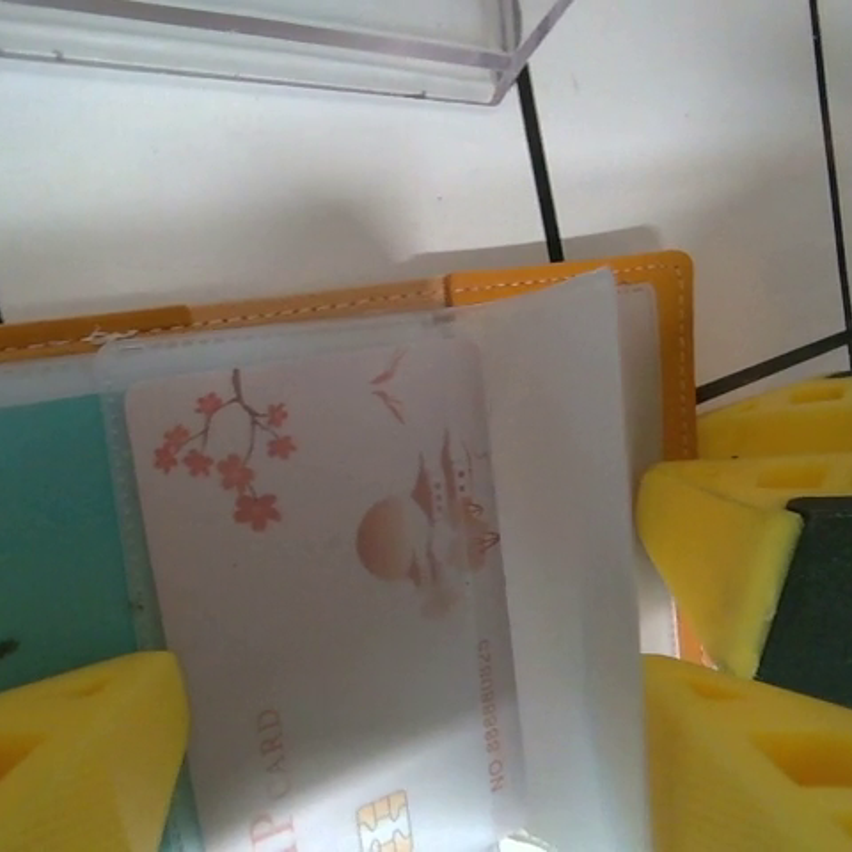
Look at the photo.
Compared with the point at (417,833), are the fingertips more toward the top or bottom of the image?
top
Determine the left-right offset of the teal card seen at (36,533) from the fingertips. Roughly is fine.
4 cm to the left
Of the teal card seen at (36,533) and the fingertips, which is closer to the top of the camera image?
the teal card seen at (36,533)
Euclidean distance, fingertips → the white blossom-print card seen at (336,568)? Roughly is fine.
2 cm
